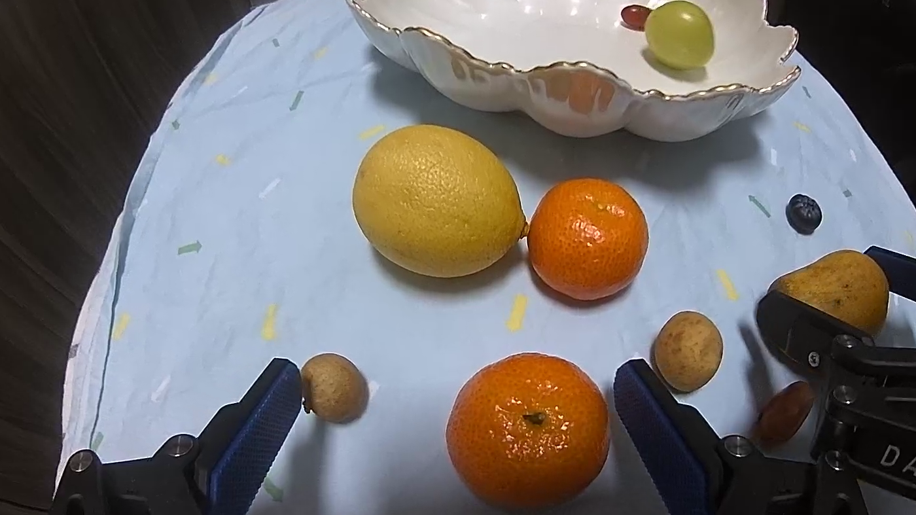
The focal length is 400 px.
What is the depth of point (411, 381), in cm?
13.6
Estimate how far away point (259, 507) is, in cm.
11.0
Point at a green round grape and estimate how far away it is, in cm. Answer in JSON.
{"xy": [678, 31], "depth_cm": 18.8}
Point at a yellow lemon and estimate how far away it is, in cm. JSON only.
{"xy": [435, 203], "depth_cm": 12.3}
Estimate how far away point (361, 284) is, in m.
0.157
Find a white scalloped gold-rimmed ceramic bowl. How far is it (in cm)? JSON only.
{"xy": [504, 16], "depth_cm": 26.8}
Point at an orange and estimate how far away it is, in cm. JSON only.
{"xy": [526, 436], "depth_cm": 9.2}
